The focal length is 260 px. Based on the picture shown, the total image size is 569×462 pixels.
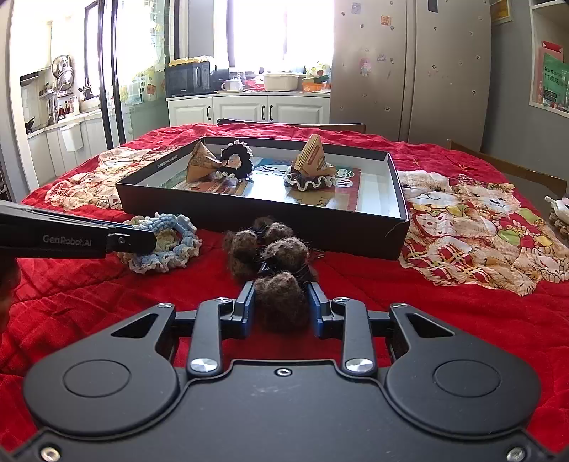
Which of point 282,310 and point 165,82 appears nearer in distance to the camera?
point 282,310

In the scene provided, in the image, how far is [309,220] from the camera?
221 millimetres

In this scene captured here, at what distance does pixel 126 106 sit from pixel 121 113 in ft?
0.438

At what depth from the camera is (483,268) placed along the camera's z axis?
0.198 meters

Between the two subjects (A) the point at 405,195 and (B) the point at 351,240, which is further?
(A) the point at 405,195

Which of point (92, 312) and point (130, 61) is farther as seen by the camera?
point (130, 61)

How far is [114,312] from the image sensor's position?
16.3 cm

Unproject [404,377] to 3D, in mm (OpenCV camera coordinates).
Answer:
(28, 35, 48)

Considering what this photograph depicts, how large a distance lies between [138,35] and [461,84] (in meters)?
2.352

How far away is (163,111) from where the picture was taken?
6.711 ft

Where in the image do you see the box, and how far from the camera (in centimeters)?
[249, 213], 23.5 centimeters

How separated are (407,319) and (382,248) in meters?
0.145

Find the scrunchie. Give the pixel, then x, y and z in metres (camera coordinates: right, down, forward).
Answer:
[170,248], at (-0.099, 0.022, 0.219)

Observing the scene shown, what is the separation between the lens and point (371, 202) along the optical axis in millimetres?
301

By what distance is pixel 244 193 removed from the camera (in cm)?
32.0

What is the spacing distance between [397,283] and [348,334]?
14.2cm

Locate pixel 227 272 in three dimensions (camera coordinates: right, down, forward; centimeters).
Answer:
(-4.5, 3.9, 20.9)

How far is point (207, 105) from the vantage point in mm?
1855

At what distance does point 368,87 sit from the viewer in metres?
1.212
